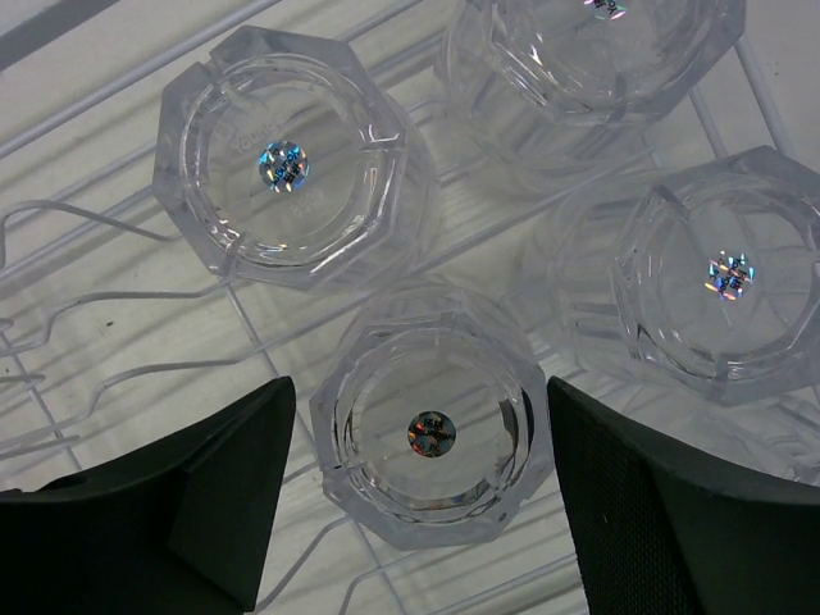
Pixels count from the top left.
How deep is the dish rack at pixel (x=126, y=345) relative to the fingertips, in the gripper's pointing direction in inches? 2.6
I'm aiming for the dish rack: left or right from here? left
